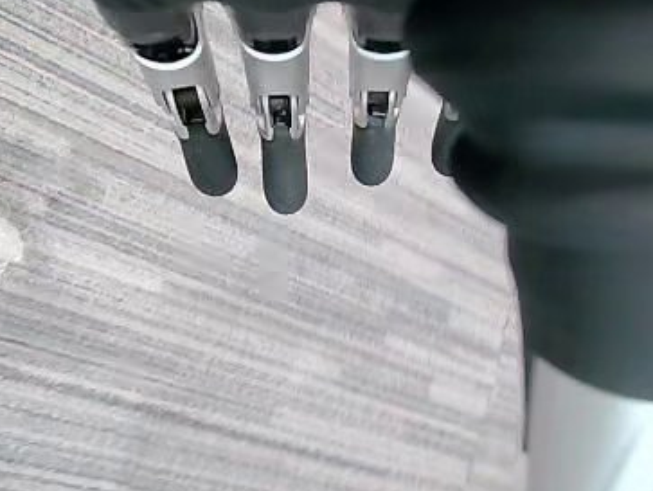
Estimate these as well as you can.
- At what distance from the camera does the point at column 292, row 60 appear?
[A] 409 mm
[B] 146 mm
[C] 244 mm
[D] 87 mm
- [B] 146 mm
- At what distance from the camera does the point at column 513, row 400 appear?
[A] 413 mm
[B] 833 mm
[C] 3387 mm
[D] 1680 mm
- [B] 833 mm
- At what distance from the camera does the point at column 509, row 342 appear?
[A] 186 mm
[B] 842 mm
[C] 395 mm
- [B] 842 mm
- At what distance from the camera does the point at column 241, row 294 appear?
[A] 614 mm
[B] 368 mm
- [A] 614 mm
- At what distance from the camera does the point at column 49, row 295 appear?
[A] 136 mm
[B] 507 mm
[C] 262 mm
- [B] 507 mm
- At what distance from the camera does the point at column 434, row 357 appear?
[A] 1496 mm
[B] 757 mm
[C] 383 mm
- [B] 757 mm
